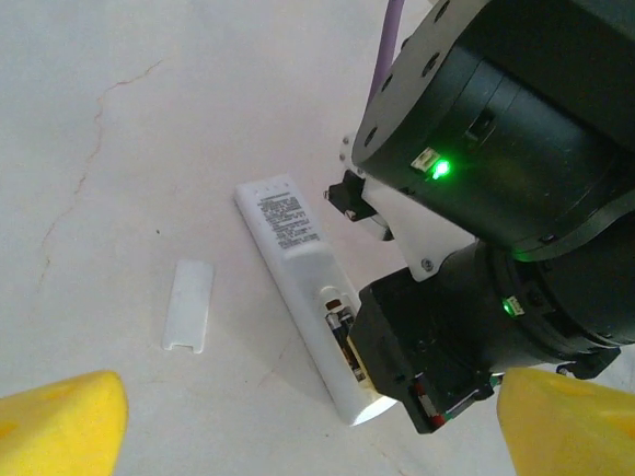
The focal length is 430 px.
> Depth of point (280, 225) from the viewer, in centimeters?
30.5cm.
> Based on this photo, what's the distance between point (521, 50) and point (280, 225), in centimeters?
22.9cm.
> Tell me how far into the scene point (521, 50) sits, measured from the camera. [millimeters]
89mm.
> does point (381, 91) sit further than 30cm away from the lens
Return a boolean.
False
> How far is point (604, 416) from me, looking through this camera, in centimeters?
7.1cm.
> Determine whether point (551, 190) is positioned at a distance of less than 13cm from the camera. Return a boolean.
True
